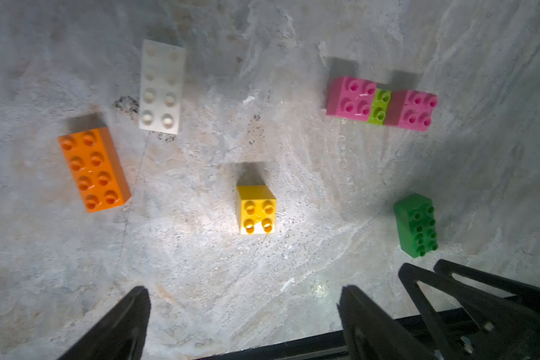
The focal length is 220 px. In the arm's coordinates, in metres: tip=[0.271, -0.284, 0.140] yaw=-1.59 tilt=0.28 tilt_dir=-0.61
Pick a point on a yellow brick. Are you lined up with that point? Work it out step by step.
Yellow brick: pixel (255, 197)
Where the gripper would land: (224, 190)
Error right in the picture ~ 0.027 m
Error up in the picture ~ 0.005 m, after correcting for the viewing angle (in raw pixels, the point is below the landing spot)
Picture right, in the arm's axes = (cos(yaw), sin(yaw)) = (cos(-1.59), sin(-1.59)) = (-0.019, -1.000)
Picture up, in the arm's axes = (-sin(yaw), cos(yaw)) = (1.000, -0.019)
Move = error right * picture right + error up * picture up = 0.027 * (-0.019, -1.000) + 0.005 * (1.000, -0.019) = (0.004, -0.027) m
New position = tip + move = (0.271, -0.284) + (0.004, -0.027) = (0.275, -0.311) m
Length of the move = sqrt(0.004**2 + (-0.027)**2) = 0.027 m
Lined up (within 0.02 m)? 0.027 >= 0.02, so no
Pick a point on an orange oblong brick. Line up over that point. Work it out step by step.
Orange oblong brick: pixel (88, 148)
Where the gripper would land: (224, 190)
Error right in the picture ~ -0.112 m
Error up in the picture ~ 0.047 m
Picture right, in the arm's axes = (cos(yaw), sin(yaw)) = (cos(-1.59), sin(-1.59)) = (-0.019, -1.000)
Picture up, in the arm's axes = (-sin(yaw), cos(yaw)) = (1.000, -0.019)
Move = error right * picture right + error up * picture up = -0.112 * (-0.019, -1.000) + 0.047 * (1.000, -0.019) = (0.049, 0.111) m
New position = tip + move = (0.271, -0.284) + (0.049, 0.111) = (0.320, -0.173) m
Length of the move = sqrt(0.049**2 + 0.111**2) = 0.121 m
Lined up to begin with (within 0.02 m)? 0.121 >= 0.02, so no
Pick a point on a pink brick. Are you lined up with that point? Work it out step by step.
Pink brick: pixel (352, 92)
Where the gripper would land: (224, 190)
Error right in the picture ~ 0.110 m
Error up in the picture ~ 0.089 m
Picture right, in the arm's axes = (cos(yaw), sin(yaw)) = (cos(-1.59), sin(-1.59)) = (-0.019, -1.000)
Picture up, in the arm's axes = (-sin(yaw), cos(yaw)) = (1.000, -0.019)
Move = error right * picture right + error up * picture up = 0.110 * (-0.019, -1.000) + 0.089 * (1.000, -0.019) = (0.087, -0.112) m
New position = tip + move = (0.271, -0.284) + (0.087, -0.112) = (0.358, -0.396) m
Length of the move = sqrt(0.087**2 + (-0.112)**2) = 0.142 m
Lined up (within 0.02 m)? 0.142 >= 0.02, so no
